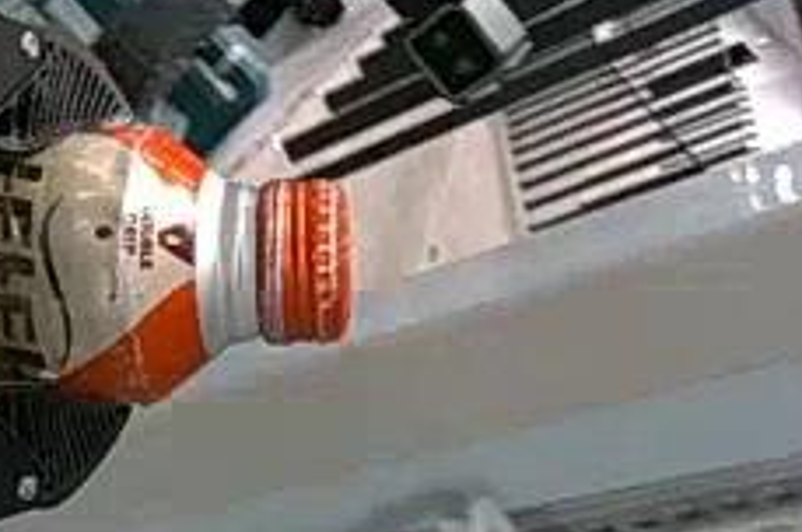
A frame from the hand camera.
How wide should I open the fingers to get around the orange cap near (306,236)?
Just about 1.7 cm.
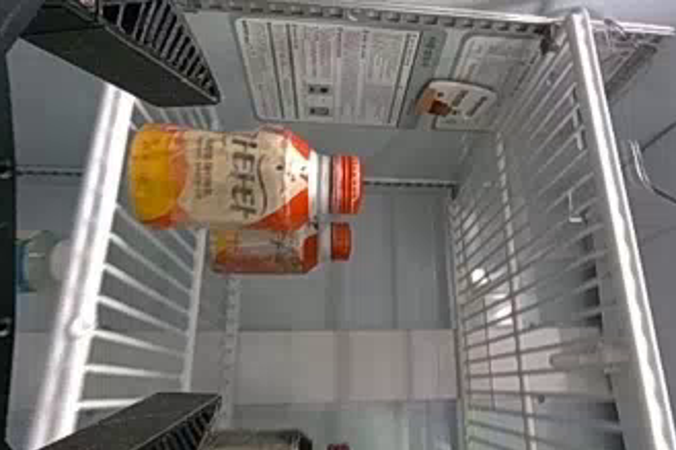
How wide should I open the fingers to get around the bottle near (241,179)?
Just about 5.4 cm.
